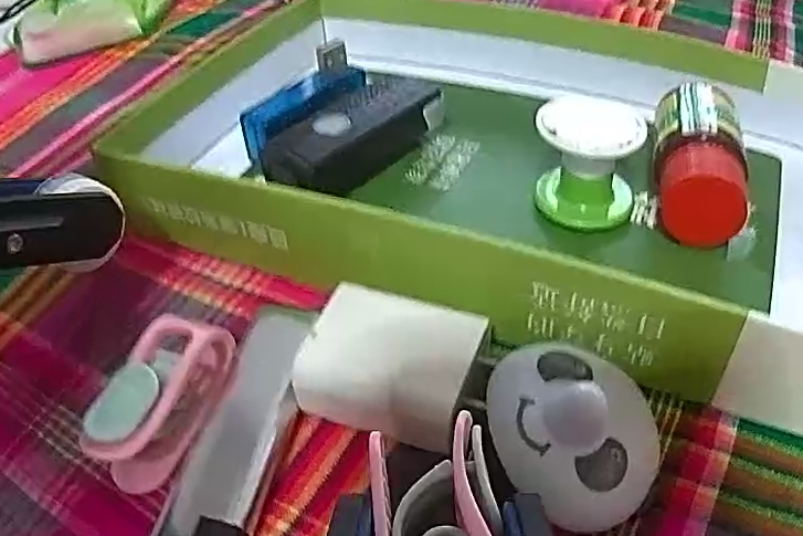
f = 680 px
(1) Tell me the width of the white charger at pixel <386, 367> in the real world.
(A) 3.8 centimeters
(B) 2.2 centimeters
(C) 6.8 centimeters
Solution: (A) 3.8 centimeters
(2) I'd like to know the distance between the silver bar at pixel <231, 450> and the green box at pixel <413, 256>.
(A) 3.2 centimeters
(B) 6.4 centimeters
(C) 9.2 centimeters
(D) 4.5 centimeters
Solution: (B) 6.4 centimeters
